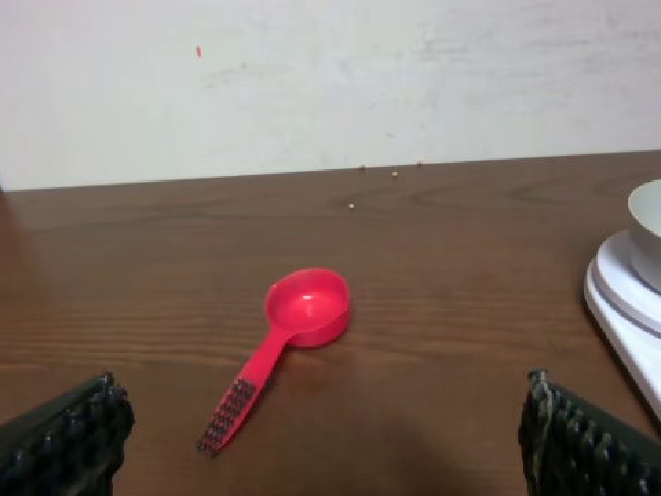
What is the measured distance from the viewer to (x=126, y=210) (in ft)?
1.88

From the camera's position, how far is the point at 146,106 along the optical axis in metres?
0.58

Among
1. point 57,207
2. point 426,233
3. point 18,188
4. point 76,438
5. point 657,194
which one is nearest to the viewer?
point 76,438

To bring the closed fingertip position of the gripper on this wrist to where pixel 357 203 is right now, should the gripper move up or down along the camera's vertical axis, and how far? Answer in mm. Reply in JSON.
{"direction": "up", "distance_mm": 86}

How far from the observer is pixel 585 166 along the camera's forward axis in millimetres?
556

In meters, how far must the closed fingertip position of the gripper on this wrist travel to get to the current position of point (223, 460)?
0.20

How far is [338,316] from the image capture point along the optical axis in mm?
327

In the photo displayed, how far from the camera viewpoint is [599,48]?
519 mm

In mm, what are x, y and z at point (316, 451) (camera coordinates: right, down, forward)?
(-9, 120, 264)

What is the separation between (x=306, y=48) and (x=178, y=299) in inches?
13.14

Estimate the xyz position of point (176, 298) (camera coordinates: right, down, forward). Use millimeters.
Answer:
(-139, 45, 403)

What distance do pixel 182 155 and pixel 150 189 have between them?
0.07 meters

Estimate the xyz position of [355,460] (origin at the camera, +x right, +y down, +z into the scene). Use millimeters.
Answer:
(15, 123, 257)

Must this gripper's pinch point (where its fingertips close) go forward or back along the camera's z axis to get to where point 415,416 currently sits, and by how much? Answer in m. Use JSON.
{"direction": "forward", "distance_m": 0.183}

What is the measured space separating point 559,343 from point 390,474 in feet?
0.52

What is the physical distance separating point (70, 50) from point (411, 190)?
0.46 m

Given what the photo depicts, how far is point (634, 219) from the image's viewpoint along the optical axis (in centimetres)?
29.0

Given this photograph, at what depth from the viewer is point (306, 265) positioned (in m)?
0.43

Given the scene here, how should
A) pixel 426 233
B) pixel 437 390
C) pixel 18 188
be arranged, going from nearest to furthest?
1. pixel 437 390
2. pixel 426 233
3. pixel 18 188

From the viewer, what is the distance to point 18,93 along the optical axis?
22.98 inches

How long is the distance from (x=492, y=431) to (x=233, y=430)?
6.14 inches

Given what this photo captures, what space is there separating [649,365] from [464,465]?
127mm

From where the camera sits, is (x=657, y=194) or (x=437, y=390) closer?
(x=437, y=390)

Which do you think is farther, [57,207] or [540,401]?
[57,207]

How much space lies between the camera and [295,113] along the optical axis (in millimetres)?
579

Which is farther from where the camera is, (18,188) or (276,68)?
(18,188)

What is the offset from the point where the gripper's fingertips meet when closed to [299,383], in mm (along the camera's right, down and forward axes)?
(-20, 60, 213)
